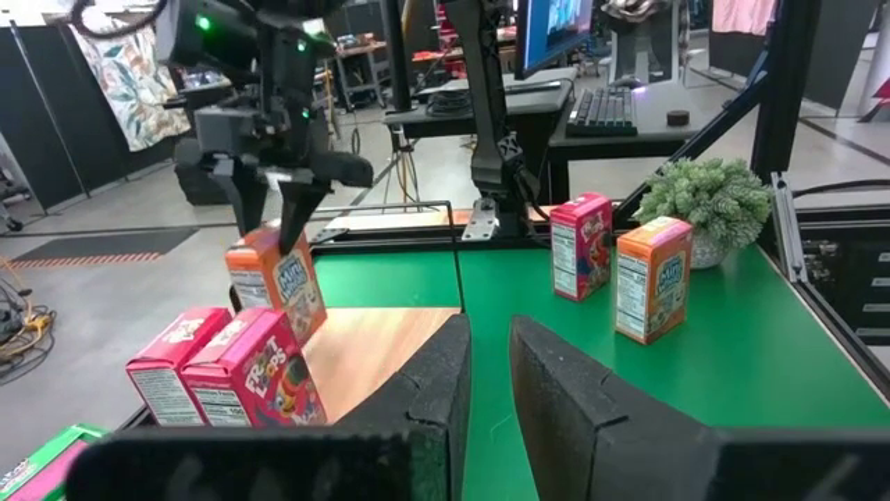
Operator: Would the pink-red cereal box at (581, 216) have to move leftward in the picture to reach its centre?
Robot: yes
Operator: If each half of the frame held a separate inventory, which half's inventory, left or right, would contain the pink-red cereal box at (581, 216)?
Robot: right
